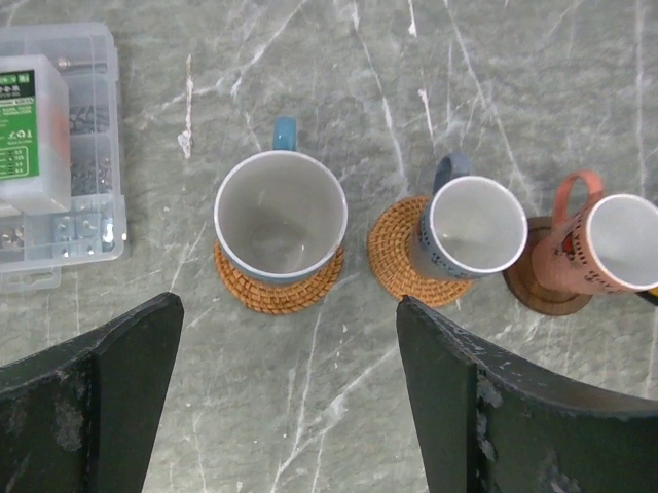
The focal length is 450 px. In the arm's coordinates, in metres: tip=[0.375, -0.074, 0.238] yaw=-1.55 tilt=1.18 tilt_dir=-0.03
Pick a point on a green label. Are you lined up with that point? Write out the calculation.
Green label: pixel (4, 154)
Where the gripper would land if lowered vertically: (268, 349)
Error right in the picture ≈ -0.180 m
Error up in the picture ≈ 0.115 m
Picture right, in the arm's axes = (cos(yaw), sin(yaw)) = (cos(-1.55), sin(-1.55)) = (0.021, -1.000)
Picture up, in the arm's axes = (-sin(yaw), cos(yaw)) = (1.000, 0.021)
Move = error right · picture right + error up · picture up = -0.180 · (0.021, -1.000) + 0.115 · (1.000, 0.021) = (0.111, 0.182) m
Goal = tip + move = (0.375, -0.074) + (0.111, 0.182) = (0.486, 0.108) m
Length of the move = √(0.111² + 0.182²) = 0.213 m
Lined up (within 0.02 m)? 0.213 ≥ 0.02, so no
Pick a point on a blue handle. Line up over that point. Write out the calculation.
Blue handle: pixel (285, 135)
Where the gripper would land if lowered vertically: (268, 349)
Error right in the picture ≈ 0.005 m
Error up in the picture ≈ 0.134 m
Picture right, in the arm's axes = (cos(yaw), sin(yaw)) = (cos(-1.55), sin(-1.55)) = (0.021, -1.000)
Picture up, in the arm's axes = (-sin(yaw), cos(yaw)) = (1.000, 0.021)
Move = error right · picture right + error up · picture up = 0.005 · (0.021, -1.000) + 0.134 · (1.000, 0.021) = (0.134, -0.002) m
Goal = tip + move = (0.375, -0.074) + (0.134, -0.002) = (0.509, -0.076) m
Length of the move = √(0.134² + (-0.002)²) = 0.134 m
Lined up already (within 0.02 m)? 0.134 ≥ 0.02, so no
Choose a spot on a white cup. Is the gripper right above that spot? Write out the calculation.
White cup: pixel (473, 226)
Where the gripper would land if lowered vertically: (268, 349)
Error right in the picture ≈ 0.152 m
Error up in the picture ≈ 0.089 m
Picture right, in the arm's axes = (cos(yaw), sin(yaw)) = (cos(-1.55), sin(-1.55)) = (0.021, -1.000)
Picture up, in the arm's axes = (-sin(yaw), cos(yaw)) = (1.000, 0.021)
Move = error right · picture right + error up · picture up = 0.152 · (0.021, -1.000) + 0.089 · (1.000, 0.021) = (0.092, -0.150) m
Goal = tip + move = (0.375, -0.074) + (0.092, -0.150) = (0.467, -0.224) m
Length of the move = √(0.092² + (-0.150)²) = 0.176 m
Lined up (within 0.02 m)? 0.176 ≥ 0.02, so no
